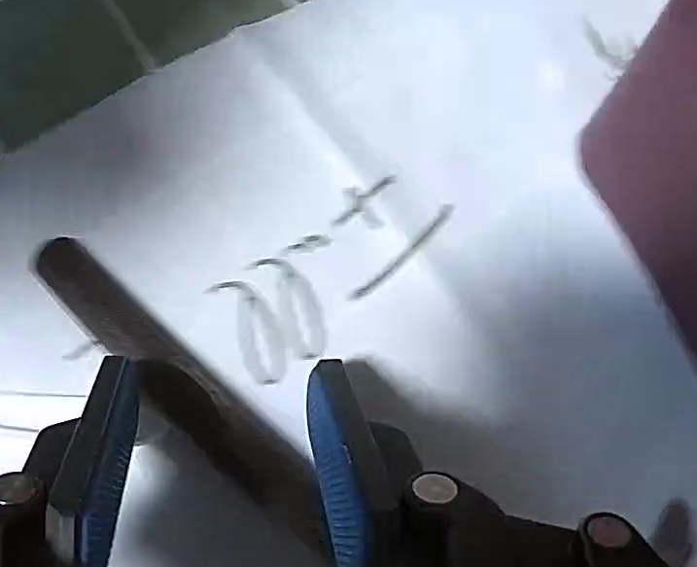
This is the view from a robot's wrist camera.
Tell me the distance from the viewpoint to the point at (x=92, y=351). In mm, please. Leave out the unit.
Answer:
127
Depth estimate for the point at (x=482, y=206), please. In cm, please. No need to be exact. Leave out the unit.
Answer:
16
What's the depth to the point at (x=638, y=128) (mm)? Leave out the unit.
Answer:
140
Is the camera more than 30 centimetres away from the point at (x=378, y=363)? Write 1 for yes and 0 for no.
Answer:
0
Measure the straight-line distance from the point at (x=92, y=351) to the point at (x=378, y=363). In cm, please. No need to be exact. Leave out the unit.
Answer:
7
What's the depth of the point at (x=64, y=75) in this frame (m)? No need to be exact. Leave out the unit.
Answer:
0.14
